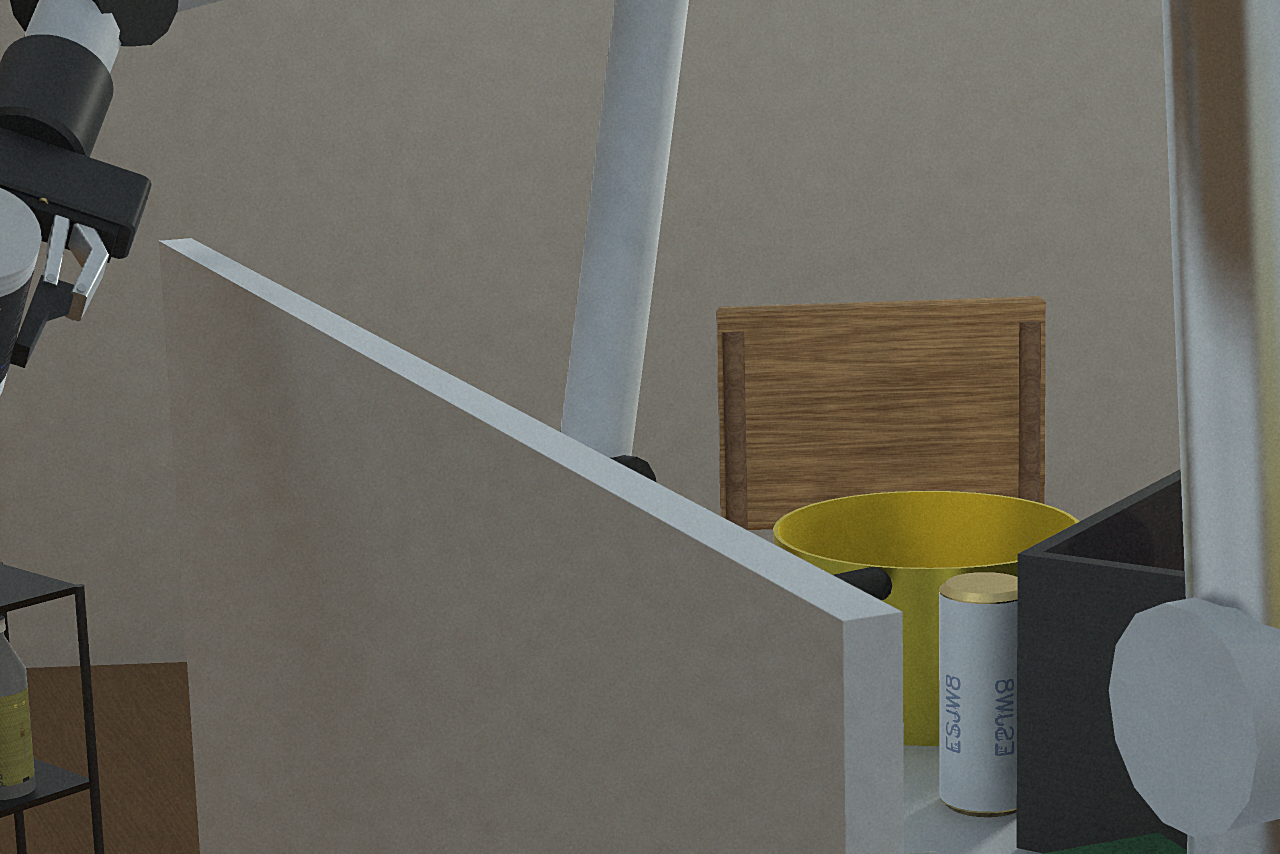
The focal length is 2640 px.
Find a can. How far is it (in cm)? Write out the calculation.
Location: (978, 694)
Edge pixels: (978, 572), (978, 816)
Size in the image = 816 - 572 = 244 px
Physical size ≈ 14.0 cm
Distance from the camera = focal length × physical size / size in the image = 2640 × 14.0 / 244 = 151.5 cm
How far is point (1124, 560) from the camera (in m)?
1.532
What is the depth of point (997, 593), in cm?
149.2
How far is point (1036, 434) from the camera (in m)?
3.386
